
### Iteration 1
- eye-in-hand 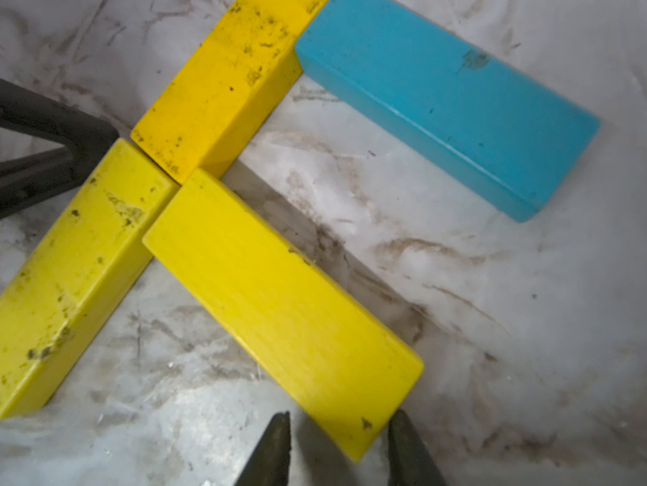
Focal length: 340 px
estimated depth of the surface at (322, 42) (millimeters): 109

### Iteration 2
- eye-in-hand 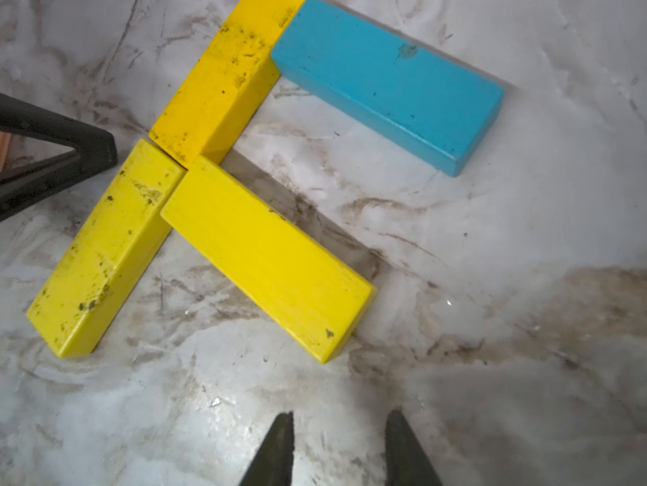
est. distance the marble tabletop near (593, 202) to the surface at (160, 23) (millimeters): 217
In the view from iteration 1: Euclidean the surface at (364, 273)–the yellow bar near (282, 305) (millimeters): 28
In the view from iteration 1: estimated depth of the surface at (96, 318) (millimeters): 120
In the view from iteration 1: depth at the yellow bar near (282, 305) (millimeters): 96
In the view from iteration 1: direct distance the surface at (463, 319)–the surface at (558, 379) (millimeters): 28
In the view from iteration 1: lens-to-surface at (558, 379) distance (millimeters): 89
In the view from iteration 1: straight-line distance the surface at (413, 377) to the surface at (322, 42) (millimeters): 98
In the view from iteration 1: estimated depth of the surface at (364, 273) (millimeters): 107
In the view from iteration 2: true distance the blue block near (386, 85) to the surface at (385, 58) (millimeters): 10
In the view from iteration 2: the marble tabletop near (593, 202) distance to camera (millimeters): 107
